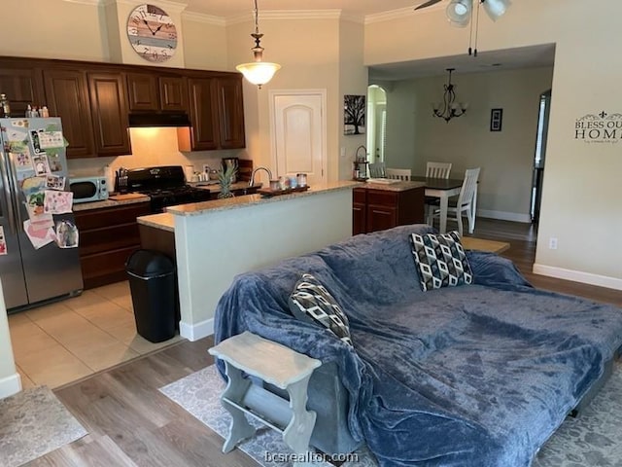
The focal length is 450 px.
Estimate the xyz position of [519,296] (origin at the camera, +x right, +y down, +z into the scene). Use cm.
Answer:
(148, 45, 324)

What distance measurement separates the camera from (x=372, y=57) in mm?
6113

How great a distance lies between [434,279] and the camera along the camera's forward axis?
3.44 metres

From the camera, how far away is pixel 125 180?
5.30 meters

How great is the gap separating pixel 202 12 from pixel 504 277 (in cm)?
480

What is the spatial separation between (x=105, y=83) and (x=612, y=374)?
5.24m

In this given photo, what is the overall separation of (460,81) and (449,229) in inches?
111

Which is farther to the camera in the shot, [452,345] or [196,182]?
[196,182]

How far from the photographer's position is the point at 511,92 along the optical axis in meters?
7.52

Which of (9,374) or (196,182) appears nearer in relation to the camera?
(9,374)

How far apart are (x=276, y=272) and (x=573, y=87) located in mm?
3757

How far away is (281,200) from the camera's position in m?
3.92

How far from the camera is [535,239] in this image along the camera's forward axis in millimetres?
6570

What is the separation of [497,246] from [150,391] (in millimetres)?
4503

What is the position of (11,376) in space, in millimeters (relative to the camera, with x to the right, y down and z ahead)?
(-1913, 908, 2902)

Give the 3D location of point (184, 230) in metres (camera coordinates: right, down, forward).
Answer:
(-0.94, -0.03, 3.36)

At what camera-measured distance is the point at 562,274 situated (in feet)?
16.2

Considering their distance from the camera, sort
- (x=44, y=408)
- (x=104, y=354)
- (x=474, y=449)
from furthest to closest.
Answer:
(x=104, y=354) → (x=44, y=408) → (x=474, y=449)

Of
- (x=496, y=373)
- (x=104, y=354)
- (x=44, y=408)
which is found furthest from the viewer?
(x=104, y=354)

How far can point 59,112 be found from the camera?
179 inches

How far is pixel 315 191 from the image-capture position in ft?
13.7

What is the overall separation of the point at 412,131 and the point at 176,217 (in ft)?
21.9

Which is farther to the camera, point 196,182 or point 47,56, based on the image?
point 196,182
